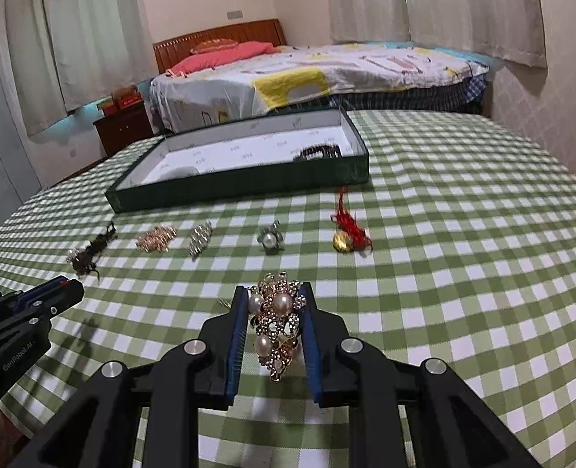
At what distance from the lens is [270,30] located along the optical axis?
93.27 inches

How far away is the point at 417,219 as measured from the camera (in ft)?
0.76

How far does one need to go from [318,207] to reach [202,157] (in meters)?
0.25

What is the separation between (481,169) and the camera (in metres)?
0.29

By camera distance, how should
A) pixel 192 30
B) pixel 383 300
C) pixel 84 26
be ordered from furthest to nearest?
pixel 192 30 → pixel 84 26 → pixel 383 300

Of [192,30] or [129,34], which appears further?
[192,30]

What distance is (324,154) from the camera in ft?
1.08

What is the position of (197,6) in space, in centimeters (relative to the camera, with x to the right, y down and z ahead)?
(-85.3, -221.2, 190.7)

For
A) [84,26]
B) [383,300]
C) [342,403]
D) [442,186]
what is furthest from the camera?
[84,26]

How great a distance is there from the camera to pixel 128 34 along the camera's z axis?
1650 mm

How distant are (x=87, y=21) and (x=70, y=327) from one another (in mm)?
2697

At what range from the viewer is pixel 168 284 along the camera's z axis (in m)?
0.21

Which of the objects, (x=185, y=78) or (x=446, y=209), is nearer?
(x=446, y=209)

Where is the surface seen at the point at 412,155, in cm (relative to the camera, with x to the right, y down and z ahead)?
(16.6, -10.3, 33.1)

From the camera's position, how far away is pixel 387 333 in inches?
6.10

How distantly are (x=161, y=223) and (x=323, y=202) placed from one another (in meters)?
0.18

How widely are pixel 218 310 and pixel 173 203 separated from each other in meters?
0.18

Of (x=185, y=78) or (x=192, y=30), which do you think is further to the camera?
(x=192, y=30)

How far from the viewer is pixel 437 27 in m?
1.14

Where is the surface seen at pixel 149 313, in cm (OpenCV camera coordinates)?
(-10.7, 6.3, 19.0)

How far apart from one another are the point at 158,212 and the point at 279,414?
27.0 centimetres

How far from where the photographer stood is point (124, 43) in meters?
1.68

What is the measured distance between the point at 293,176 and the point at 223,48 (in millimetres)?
2282
